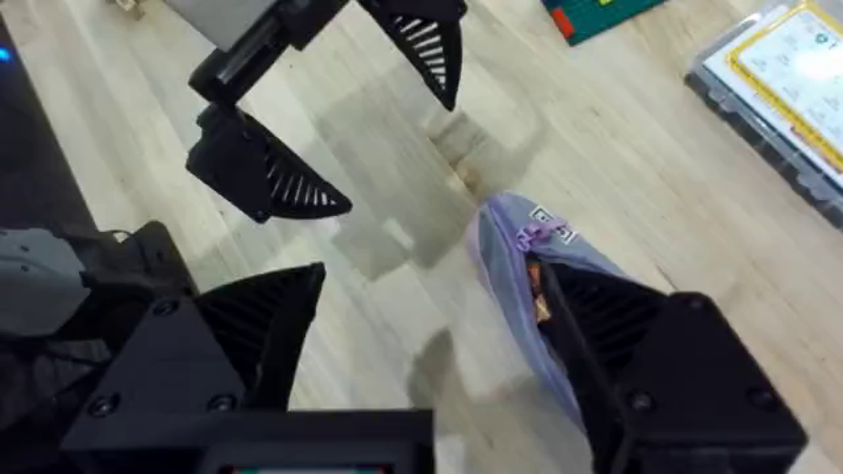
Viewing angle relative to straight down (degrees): 17
